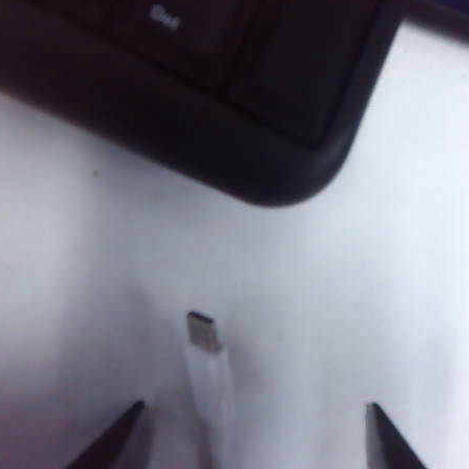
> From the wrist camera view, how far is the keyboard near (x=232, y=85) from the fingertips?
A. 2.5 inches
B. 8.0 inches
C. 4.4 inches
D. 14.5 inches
A. 2.5 inches
